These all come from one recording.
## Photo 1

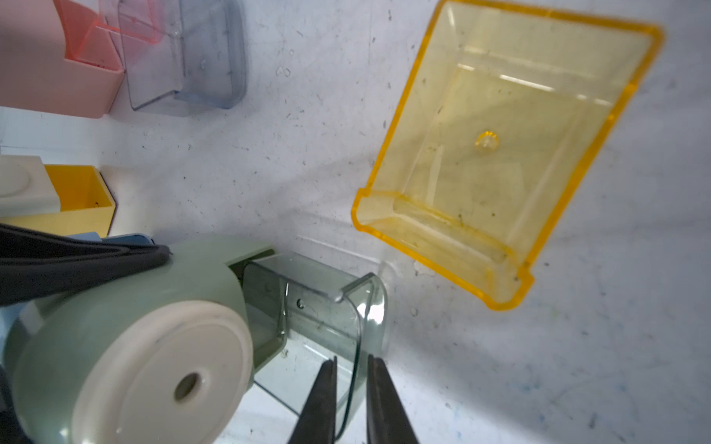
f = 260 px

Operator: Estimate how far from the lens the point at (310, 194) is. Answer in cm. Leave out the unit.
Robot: 12.6
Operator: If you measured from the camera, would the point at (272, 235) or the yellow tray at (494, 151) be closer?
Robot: yellow tray at (494, 151)
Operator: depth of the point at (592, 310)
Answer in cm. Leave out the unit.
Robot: 8.2
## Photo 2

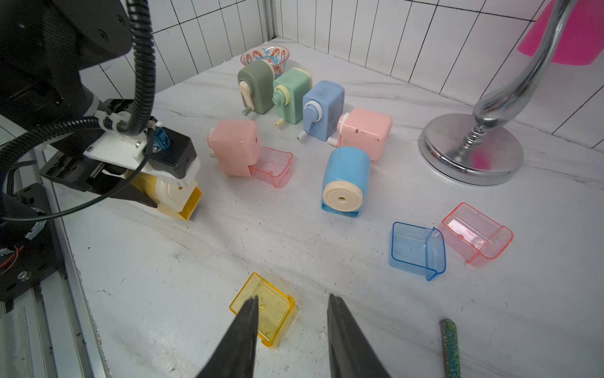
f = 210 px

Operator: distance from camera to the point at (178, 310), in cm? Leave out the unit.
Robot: 25.5
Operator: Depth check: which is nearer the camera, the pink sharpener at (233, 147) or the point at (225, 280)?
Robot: point at (225, 280)
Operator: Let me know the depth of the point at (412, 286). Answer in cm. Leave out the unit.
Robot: 25.7
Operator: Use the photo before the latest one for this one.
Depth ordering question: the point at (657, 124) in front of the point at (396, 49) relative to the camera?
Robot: yes
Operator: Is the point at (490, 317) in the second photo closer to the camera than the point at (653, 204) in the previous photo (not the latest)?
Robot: no
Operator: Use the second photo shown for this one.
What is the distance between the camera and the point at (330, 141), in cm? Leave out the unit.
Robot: 40.1
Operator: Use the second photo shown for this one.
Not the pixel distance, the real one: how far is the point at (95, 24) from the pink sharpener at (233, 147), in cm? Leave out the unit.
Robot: 19.2
